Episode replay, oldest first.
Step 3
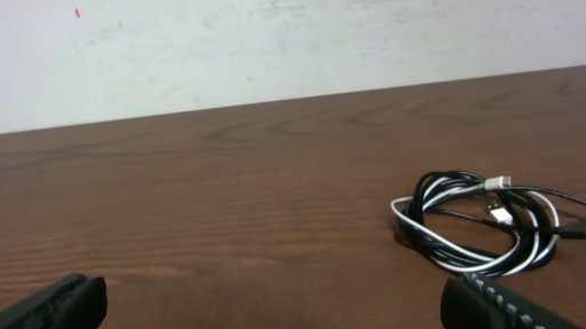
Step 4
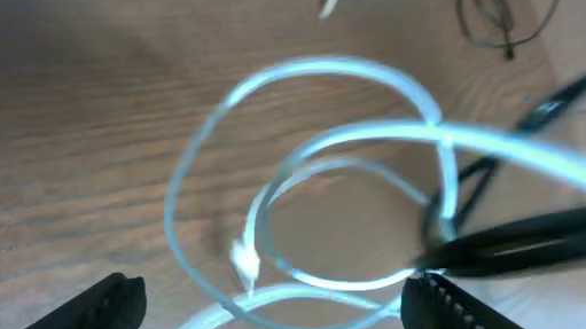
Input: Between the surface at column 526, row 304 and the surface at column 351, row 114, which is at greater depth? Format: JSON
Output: {"value": "surface at column 526, row 304"}
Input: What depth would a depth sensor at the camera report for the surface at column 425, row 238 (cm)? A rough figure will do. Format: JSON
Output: {"value_cm": 40}
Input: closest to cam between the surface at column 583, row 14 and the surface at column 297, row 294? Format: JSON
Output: {"value": "surface at column 297, row 294"}
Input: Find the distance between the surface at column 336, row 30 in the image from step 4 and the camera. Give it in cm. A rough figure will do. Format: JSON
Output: {"value_cm": 38}
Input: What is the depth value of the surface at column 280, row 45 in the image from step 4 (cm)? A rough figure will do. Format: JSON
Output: {"value_cm": 33}
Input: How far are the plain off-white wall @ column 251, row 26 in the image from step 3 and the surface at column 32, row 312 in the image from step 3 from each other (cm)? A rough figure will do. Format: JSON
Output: {"value_cm": 53}
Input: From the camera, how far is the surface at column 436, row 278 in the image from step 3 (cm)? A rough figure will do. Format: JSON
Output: {"value_cm": 30}
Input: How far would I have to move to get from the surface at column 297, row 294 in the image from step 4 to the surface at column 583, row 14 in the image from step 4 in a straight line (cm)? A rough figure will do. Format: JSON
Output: {"value_cm": 77}
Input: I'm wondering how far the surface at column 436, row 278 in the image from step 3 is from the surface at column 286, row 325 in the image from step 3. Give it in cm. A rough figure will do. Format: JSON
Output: {"value_cm": 12}
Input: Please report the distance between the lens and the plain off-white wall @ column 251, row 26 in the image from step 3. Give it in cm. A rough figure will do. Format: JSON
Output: {"value_cm": 55}
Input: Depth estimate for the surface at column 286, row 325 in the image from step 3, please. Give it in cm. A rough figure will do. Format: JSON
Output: {"value_cm": 27}
